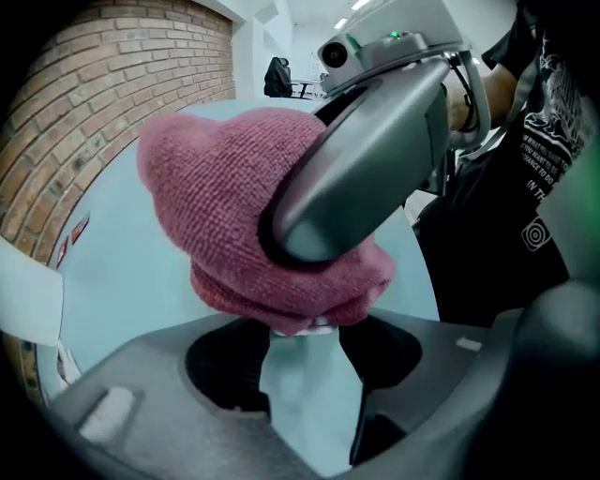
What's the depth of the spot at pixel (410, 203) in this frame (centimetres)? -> It's about 141.0 centimetres away.
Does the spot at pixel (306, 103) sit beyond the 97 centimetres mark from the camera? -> No
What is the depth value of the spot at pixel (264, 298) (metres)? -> Its depth is about 0.052 metres.
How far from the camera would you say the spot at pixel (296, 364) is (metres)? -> 0.083 metres from the camera.
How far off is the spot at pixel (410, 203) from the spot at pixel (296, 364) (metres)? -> They're about 1.894 metres apart.
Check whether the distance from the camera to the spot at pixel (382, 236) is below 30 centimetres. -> Yes
